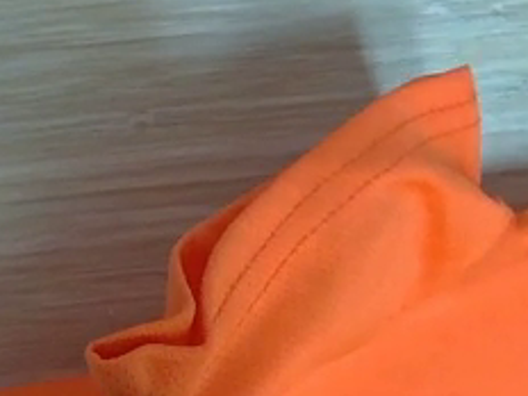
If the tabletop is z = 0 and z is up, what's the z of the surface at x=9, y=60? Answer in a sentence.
The surface at x=9, y=60 is 0.000 m above the tabletop.
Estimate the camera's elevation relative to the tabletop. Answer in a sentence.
The camera is 0.258 m above the tabletop.
